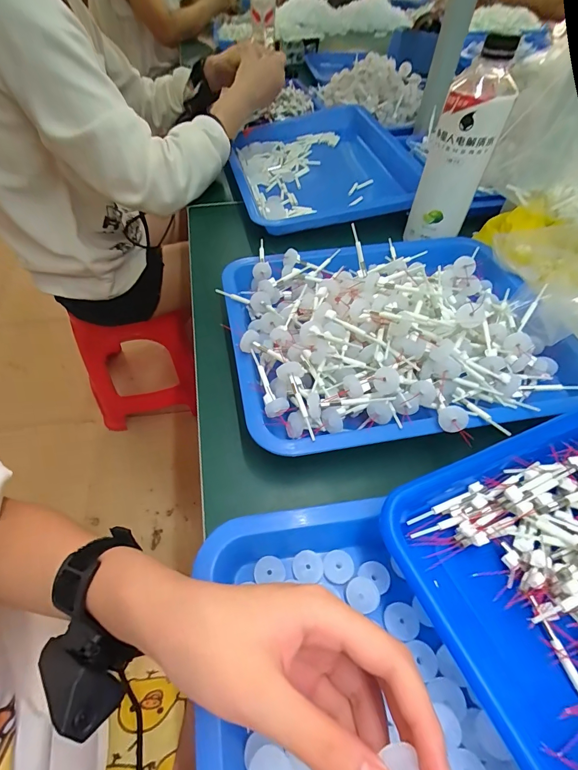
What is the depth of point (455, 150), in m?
0.394
